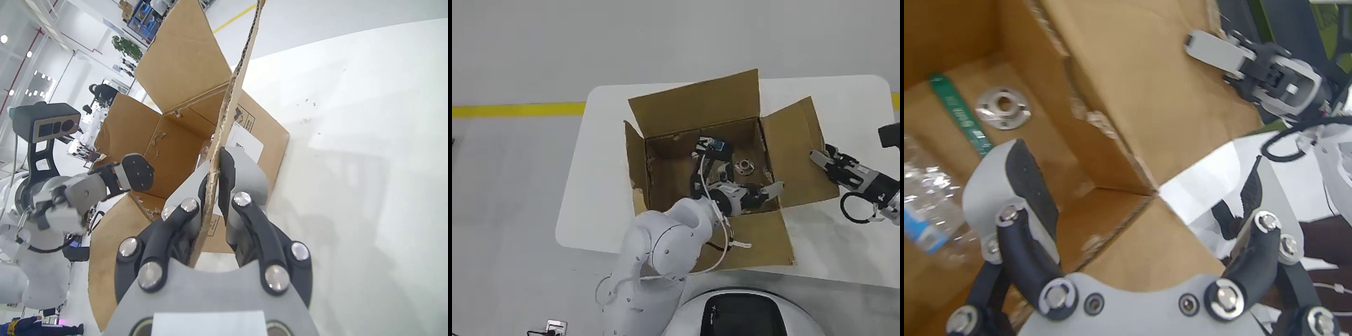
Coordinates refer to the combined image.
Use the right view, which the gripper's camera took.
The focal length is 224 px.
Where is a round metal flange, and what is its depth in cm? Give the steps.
Pixel: (1003, 108)
Opposite edges: (984, 122), (1023, 95)
Size in pixels = sqrt((1023 - 984)^2 + (122 - 95)^2) = 47 px
True size: about 5.6 cm
Distance from the camera = focal length * true size / size in pixels = 224 * 5.6 / 47 = 26.7 cm
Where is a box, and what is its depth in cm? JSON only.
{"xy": [923, 15], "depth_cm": 17.2}
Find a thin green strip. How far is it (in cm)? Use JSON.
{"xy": [962, 111], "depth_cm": 25.7}
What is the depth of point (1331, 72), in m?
0.210
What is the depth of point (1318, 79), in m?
0.187
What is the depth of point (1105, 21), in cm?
18.9
